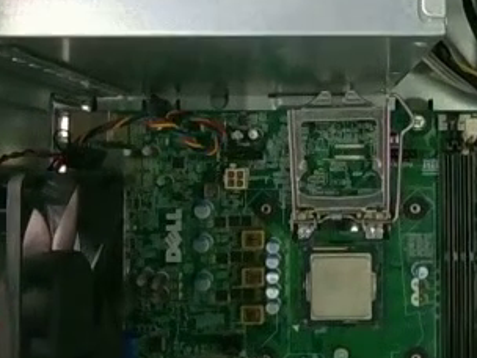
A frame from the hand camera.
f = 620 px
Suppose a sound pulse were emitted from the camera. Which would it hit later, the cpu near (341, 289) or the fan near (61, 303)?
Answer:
the cpu
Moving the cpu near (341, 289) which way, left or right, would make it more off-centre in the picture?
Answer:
right
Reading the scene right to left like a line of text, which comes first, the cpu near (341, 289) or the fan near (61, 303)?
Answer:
the cpu
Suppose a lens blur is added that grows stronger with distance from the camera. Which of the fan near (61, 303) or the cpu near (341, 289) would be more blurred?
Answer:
the cpu
